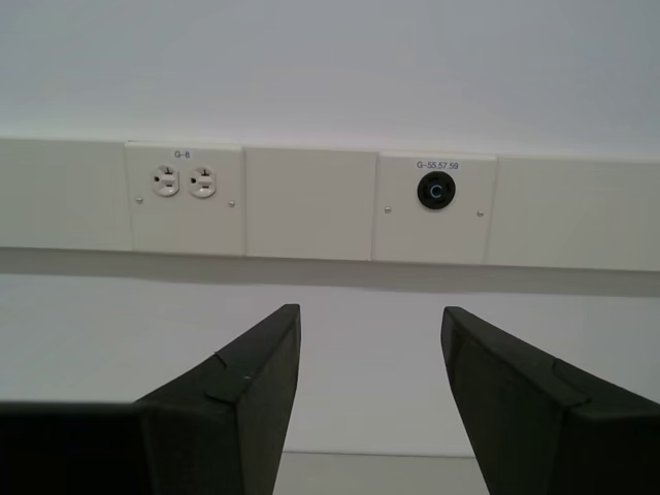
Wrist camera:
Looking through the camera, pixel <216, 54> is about 0.436 m away.
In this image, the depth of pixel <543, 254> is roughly 0.465 m.
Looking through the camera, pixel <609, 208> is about 0.451 m away.
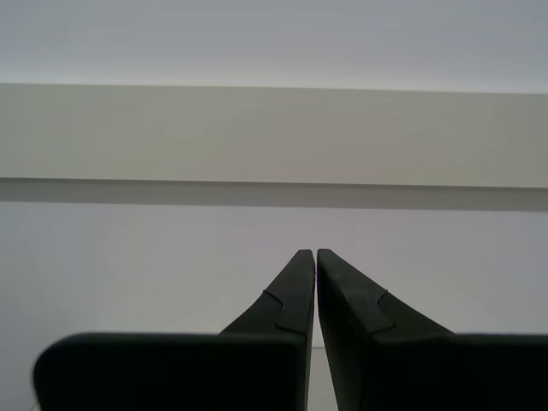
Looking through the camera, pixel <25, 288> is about 0.560 m away.
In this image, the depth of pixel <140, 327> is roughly 0.586 m.
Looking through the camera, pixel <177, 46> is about 0.447 m away.
